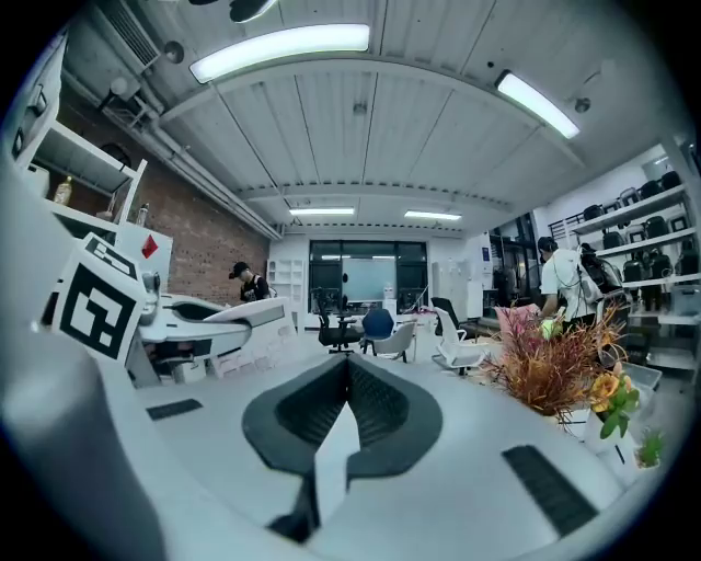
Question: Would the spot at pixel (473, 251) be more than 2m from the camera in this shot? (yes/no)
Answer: yes

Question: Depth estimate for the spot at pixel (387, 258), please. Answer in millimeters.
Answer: 4356mm

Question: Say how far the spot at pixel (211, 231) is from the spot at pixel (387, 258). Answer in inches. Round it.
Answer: 154in

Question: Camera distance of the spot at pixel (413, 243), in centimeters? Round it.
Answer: 433cm

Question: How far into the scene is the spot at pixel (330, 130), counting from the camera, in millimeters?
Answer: 1543mm

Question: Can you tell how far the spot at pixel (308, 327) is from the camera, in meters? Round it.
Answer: 4.13m

